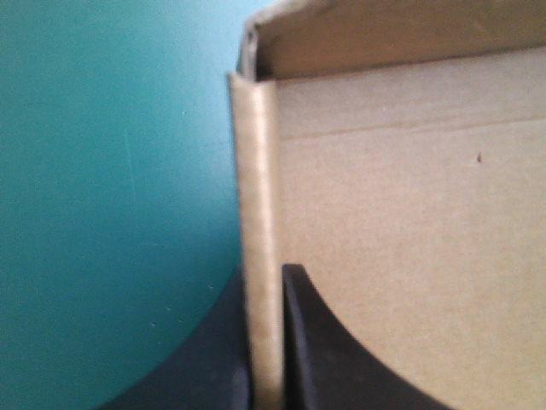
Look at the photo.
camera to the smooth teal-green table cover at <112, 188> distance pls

It's roughly 0.285 m from the lens.

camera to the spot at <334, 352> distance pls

It's roughly 0.075 m from the lens.

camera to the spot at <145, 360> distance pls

It's roughly 0.273 m from the lens.

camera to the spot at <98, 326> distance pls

It's roughly 0.274 m from the lens.

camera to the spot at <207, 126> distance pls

It's roughly 0.293 m from the lens.

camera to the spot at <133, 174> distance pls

It's roughly 0.287 m from the lens.

